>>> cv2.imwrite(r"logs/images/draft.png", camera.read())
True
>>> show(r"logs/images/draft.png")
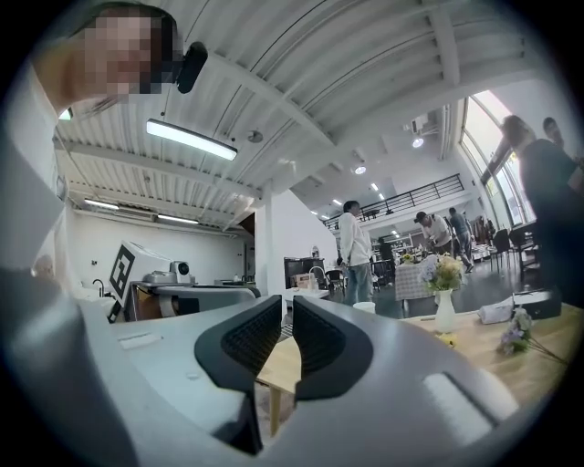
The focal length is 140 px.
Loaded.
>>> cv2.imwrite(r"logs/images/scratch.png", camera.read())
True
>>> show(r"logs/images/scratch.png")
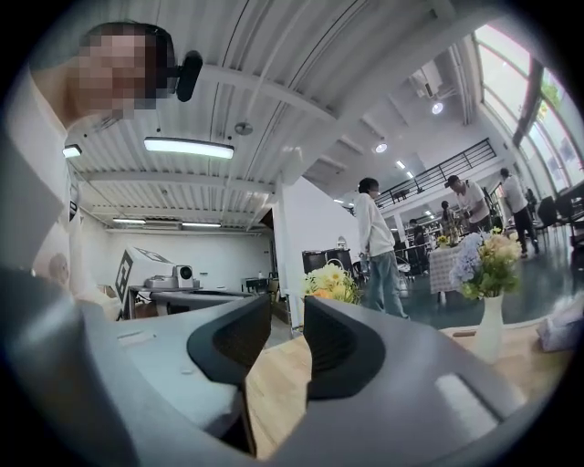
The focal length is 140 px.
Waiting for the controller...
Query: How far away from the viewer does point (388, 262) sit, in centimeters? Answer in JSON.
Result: {"estimate_cm": 108}
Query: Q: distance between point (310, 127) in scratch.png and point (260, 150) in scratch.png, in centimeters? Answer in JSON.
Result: {"estimate_cm": 85}
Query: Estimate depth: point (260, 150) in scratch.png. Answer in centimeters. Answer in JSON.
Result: {"estimate_cm": 203}
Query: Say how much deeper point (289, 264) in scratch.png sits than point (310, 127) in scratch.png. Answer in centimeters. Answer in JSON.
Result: {"estimate_cm": 63}
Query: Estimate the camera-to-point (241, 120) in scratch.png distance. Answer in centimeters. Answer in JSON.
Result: {"estimate_cm": 143}
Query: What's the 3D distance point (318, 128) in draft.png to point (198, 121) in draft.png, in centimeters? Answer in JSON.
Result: {"estimate_cm": 156}
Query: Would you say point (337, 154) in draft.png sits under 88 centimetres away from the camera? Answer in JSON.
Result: {"estimate": false}
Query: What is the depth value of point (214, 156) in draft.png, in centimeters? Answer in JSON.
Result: {"estimate_cm": 196}
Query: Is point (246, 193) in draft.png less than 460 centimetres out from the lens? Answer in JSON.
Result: {"estimate": true}
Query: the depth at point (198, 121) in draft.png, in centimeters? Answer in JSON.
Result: {"estimate_cm": 131}
